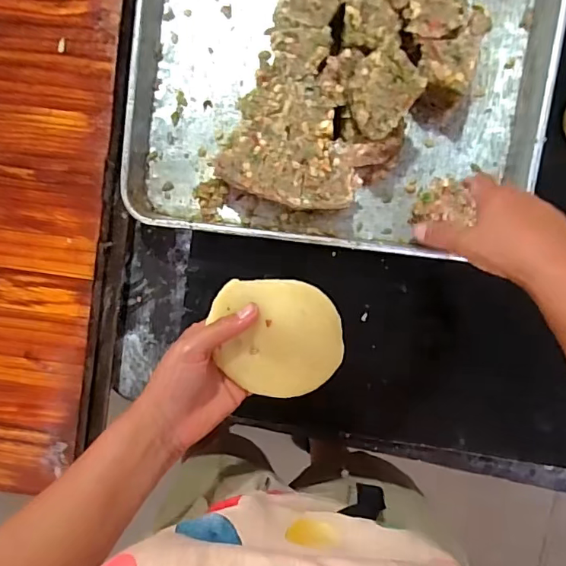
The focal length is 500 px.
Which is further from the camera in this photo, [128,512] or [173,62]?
[173,62]

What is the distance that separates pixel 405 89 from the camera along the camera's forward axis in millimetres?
479

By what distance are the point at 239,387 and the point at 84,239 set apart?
0.25 m

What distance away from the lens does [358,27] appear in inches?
19.94

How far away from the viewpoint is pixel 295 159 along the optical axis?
0.50 metres

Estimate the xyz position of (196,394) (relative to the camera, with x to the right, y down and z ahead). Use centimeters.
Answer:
(-6.8, 8.7, 37.0)

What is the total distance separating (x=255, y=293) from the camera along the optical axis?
0.38 m

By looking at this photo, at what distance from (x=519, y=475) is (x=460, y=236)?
0.33 meters

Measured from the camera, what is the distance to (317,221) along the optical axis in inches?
21.50

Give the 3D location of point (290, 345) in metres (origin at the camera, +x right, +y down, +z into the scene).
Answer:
(0.005, 0.052, 0.389)

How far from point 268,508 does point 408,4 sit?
0.47 m

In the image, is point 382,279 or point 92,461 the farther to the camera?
point 382,279

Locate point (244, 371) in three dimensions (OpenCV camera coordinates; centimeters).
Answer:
(-3.4, 7.6, 40.7)

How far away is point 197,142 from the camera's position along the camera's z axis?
0.56 m

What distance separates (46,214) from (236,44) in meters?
0.27

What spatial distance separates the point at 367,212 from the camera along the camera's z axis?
0.56 metres

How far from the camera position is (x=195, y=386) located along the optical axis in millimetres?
363

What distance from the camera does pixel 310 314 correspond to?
0.38 meters

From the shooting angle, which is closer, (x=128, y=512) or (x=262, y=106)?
(x=128, y=512)

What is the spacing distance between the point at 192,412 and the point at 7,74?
1.348ft

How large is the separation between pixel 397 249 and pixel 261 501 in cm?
27.5

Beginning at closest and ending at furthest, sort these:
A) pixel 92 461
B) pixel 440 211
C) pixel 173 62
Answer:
pixel 92 461 → pixel 440 211 → pixel 173 62

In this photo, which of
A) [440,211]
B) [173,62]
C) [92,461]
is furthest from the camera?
[173,62]
